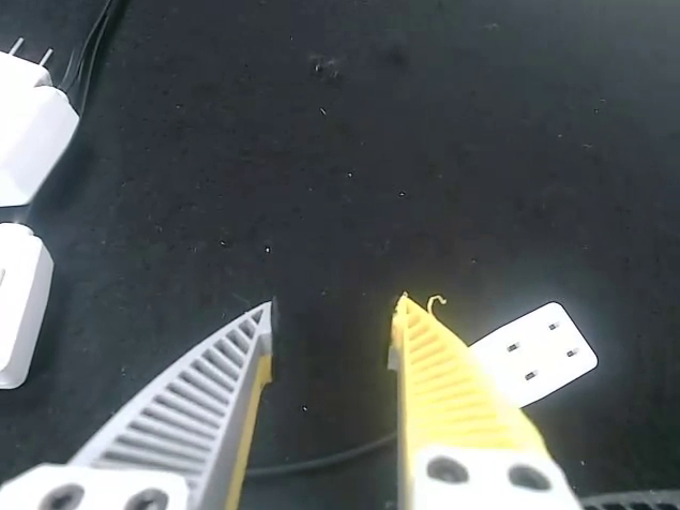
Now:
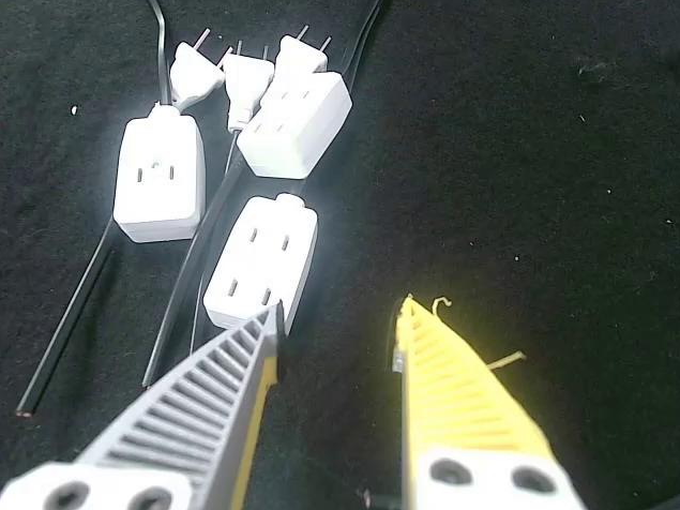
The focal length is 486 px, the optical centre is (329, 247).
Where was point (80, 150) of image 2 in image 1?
out of view
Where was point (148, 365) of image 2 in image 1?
out of view
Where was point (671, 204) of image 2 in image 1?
[402, 178]
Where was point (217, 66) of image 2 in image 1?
out of view
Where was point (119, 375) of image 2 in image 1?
out of view
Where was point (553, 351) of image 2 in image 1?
[310, 330]
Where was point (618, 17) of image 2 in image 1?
[347, 16]
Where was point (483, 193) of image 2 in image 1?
[234, 192]
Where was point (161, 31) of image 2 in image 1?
out of view
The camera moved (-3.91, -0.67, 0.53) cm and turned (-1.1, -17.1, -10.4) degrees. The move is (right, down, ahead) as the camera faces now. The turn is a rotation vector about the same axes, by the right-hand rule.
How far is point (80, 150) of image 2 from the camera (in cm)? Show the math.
Match in image 1: out of view, so can't triangulate
Depth ≈ 21.4 cm
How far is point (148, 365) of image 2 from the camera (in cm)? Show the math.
Match in image 1: out of view, so can't triangulate
Depth ≈ 16.9 cm
